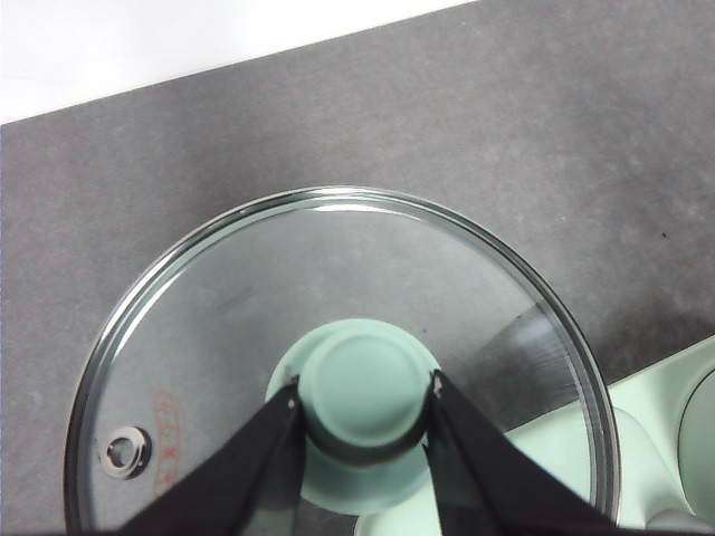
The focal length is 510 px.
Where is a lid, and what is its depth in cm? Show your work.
Position in the image: (241, 306)
Edges: (89, 360), (592, 360)
Apparent size = 592 − 89 = 503 px
Physical size ≈ 14.9 cm
Depth = focal length × physical size ÷ apparent size = 510 × 14.9 ÷ 503 = 15.1 cm
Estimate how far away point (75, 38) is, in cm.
37.3
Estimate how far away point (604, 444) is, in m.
0.149
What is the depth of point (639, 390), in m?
0.316
